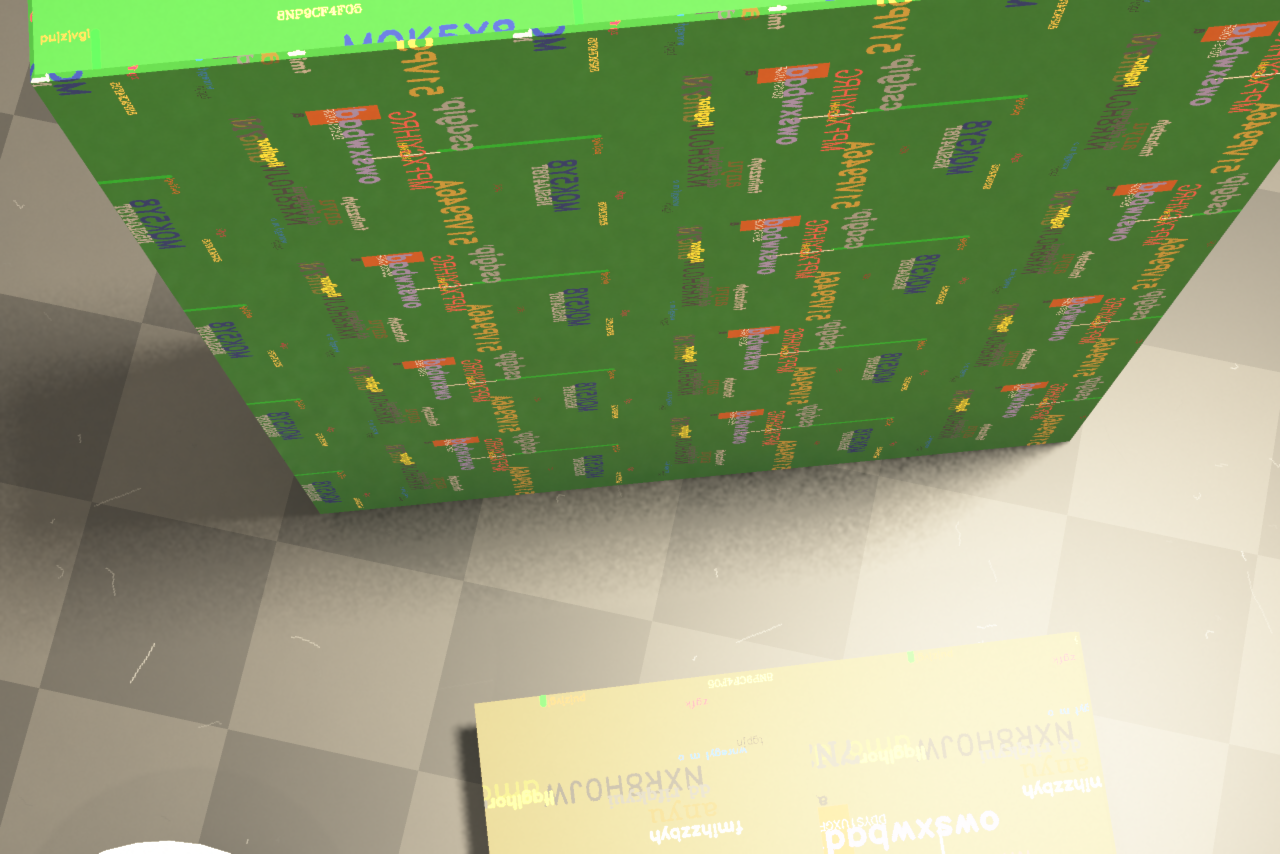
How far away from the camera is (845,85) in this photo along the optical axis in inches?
13.32

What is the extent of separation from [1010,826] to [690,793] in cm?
7.6

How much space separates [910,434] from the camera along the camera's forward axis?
0.560 metres

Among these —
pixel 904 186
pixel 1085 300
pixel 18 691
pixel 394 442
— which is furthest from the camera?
pixel 18 691

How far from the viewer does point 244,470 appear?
584 millimetres

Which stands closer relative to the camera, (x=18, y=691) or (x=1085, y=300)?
(x=1085, y=300)

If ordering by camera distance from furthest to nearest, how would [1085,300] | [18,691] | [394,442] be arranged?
[18,691] → [394,442] → [1085,300]

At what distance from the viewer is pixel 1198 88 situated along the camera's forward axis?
1.160 ft

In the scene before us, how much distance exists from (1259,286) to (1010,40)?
28.9cm

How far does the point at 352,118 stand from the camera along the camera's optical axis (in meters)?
0.332

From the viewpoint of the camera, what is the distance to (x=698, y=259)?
0.411 meters

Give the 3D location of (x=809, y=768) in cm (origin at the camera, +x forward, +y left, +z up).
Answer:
(53.8, -4.0, -8.1)

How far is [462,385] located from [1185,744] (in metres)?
0.214

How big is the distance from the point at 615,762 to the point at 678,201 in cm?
19.7

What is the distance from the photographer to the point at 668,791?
0.537 metres

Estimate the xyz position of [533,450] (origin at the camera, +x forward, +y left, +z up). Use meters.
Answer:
(0.538, 0.025, -0.006)

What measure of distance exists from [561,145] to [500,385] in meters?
0.135

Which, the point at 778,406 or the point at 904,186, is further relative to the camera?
the point at 778,406

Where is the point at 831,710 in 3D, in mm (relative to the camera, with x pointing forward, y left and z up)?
(541, -46, -68)

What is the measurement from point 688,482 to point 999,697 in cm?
9.8

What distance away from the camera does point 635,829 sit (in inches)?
21.04

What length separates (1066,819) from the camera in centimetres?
53.5

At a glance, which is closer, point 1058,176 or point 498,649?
point 1058,176
